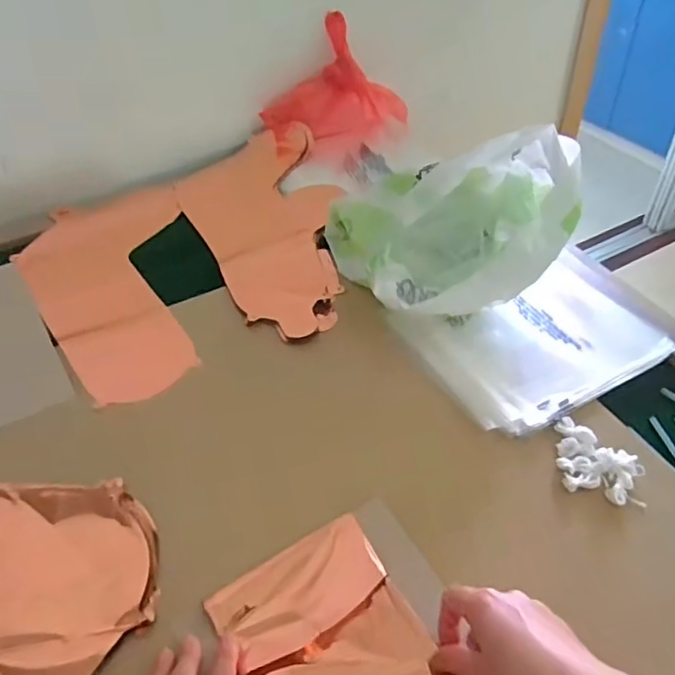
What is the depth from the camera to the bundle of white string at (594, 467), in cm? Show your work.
Edge pixels: (557, 454), (646, 505)
True size across the view ≈ 9.0 cm
Size in the image = √((646 − 557)² + (505 − 454)²) = 103 px
Focal length ≈ 600 px
Distance = focal length × true size / size in the image = 600 × 9.0 / 103 = 52.4 cm
